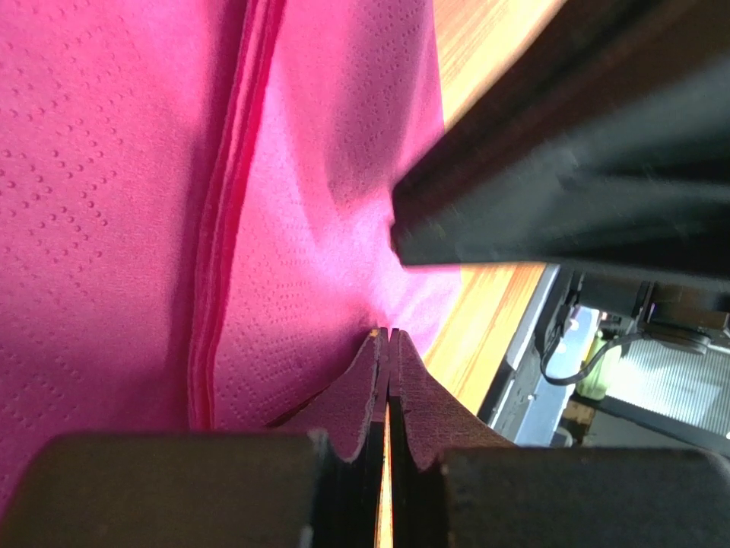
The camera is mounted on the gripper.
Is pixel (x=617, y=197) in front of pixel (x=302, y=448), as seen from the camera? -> no
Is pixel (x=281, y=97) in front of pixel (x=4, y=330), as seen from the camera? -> no
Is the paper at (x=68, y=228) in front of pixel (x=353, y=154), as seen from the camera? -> yes
